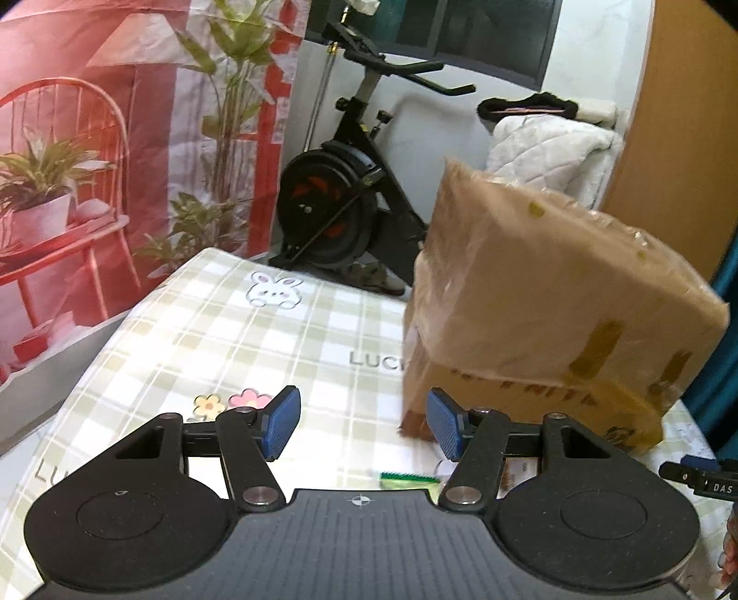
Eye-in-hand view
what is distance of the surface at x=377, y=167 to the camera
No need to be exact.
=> 1112 mm
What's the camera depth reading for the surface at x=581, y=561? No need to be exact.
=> 36 mm
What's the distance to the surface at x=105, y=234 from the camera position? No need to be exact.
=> 600 mm
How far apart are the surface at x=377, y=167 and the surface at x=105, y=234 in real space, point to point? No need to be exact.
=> 872 mm
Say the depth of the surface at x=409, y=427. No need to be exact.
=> 298 mm
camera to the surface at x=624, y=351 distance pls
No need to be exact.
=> 217 mm
